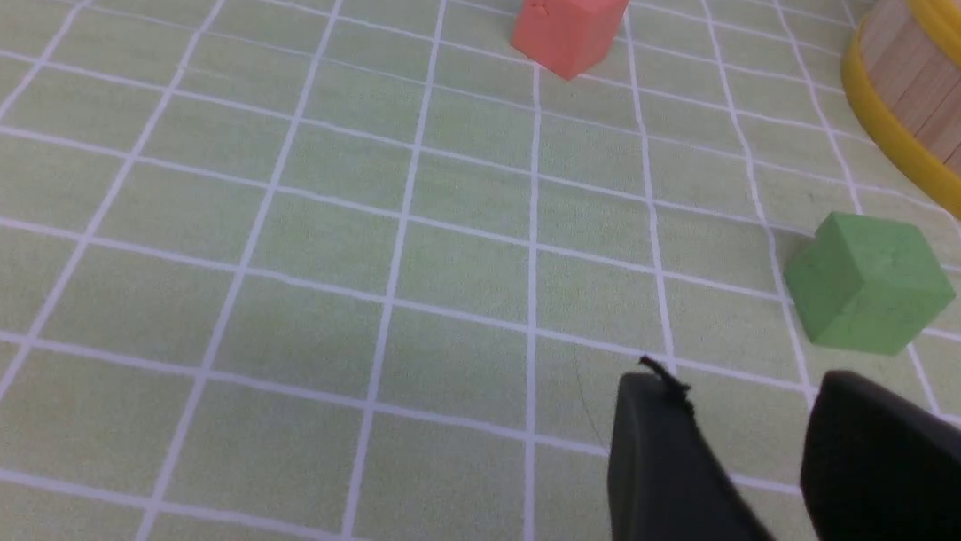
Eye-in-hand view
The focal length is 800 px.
Tell me the distance from the camera to the green block at (868, 285). Answer in inches. Reply in plain English.
The depth at the green block at (868, 285) is 11.0 inches.
Not the length, the width: how wide is the green block at (868, 285)? Answer in inches. Reply in plain English.
A grasp on the green block at (868, 285) requires a jaw opening of about 2.2 inches.
What's the distance from my viewpoint to the basket? Answer in inches. Reply in plain English.
From the look of it, the basket is 14.7 inches from the camera.
I'm trying to figure out if the green checked cloth or the red block at (571, 18) is closer to the camera. Which? Reply in plain English.
Between the green checked cloth and the red block at (571, 18), the one closer to the camera is the green checked cloth.
